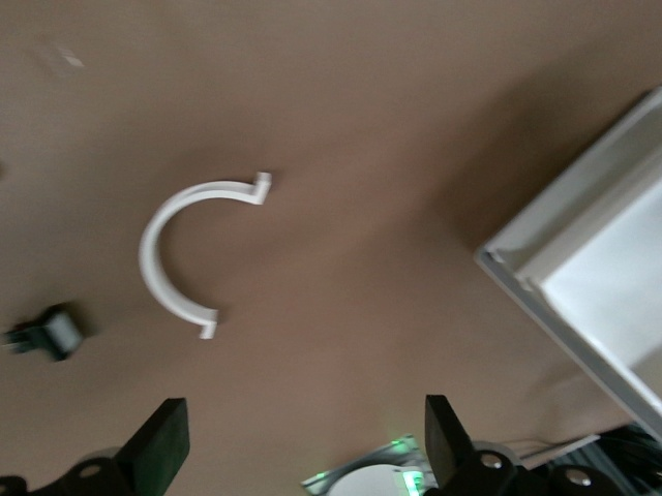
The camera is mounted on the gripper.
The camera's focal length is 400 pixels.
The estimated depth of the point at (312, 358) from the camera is 52.0 centimeters.
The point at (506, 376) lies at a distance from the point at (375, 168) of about 40.7 centimeters.
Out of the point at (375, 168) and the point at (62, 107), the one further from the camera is the point at (375, 168).
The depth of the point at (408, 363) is 55.9 centimeters.
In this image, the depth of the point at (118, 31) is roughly 32.1 centimeters.
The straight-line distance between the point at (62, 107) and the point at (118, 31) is 8.1 centimeters.
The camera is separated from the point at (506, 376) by 61.4 centimeters.
